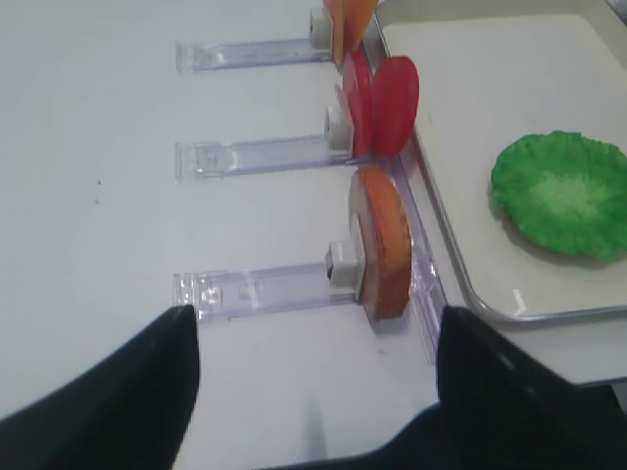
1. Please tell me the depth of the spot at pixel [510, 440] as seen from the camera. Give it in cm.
The camera is 8.2 centimetres from the spot at pixel [510, 440].
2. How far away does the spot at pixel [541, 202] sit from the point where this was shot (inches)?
Estimated at 14.3 inches.
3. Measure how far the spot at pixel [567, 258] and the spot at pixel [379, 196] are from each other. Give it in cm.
Looks like 18.1 centimetres.
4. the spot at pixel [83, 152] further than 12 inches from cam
Yes.
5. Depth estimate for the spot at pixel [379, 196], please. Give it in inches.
It's roughly 10.5 inches from the lens.
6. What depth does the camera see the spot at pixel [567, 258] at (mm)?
The spot at pixel [567, 258] sits about 358 millimetres away.
